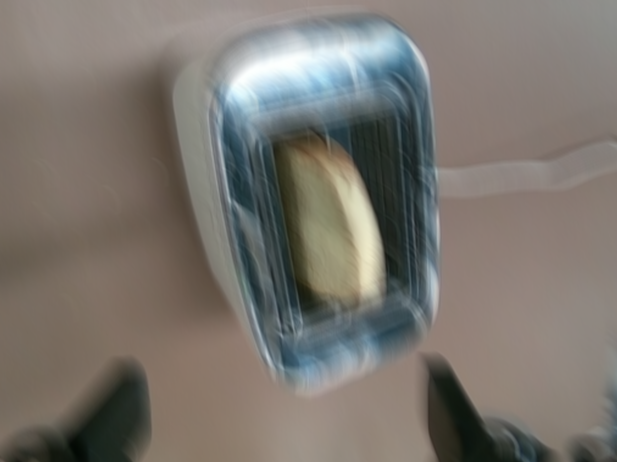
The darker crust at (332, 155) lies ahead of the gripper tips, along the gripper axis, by 12.2 centimetres.
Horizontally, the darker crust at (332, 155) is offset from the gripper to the right.
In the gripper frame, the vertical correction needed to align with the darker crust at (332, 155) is 7.3 centimetres up.
